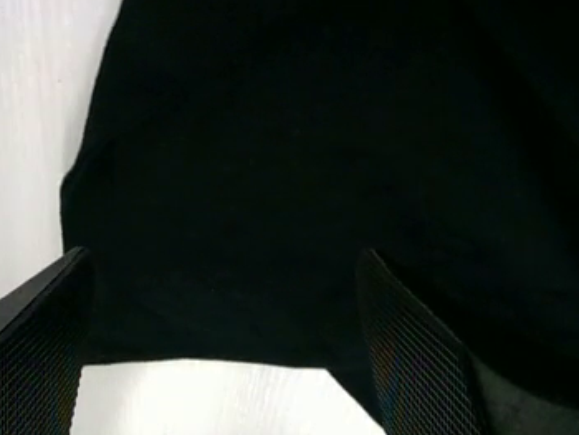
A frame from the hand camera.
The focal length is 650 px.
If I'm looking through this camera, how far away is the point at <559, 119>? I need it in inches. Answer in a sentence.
Along the camera's viewing axis, the point at <559, 119> is 7.4 in out.
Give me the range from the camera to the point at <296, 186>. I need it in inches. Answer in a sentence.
In this image, the depth of the point at <296, 186> is roughly 9.0 in.
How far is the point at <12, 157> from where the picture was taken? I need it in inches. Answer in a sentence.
Along the camera's viewing axis, the point at <12, 157> is 10.3 in out.
